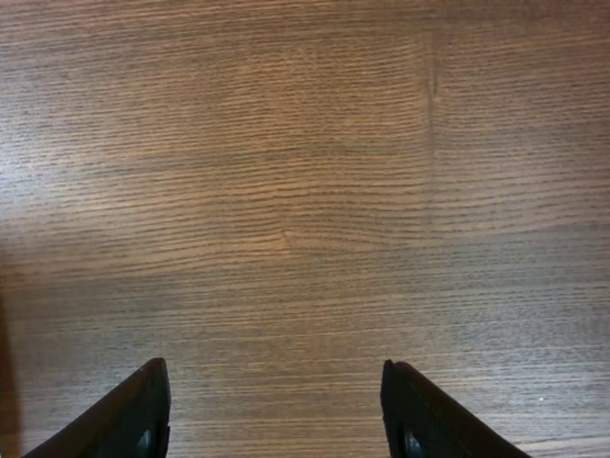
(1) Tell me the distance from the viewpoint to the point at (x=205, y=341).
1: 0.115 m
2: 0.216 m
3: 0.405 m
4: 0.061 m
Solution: 2
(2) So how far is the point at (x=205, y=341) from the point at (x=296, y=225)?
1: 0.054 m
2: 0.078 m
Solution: 2
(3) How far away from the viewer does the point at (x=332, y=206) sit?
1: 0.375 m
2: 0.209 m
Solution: 2
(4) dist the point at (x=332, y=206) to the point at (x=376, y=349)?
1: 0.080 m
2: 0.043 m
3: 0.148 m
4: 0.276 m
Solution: 1
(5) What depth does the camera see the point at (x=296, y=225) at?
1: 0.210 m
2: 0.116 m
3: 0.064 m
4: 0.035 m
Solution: 1
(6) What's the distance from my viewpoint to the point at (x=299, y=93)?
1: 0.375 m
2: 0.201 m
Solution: 2
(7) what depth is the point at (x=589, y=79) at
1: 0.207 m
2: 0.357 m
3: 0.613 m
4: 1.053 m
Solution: 1
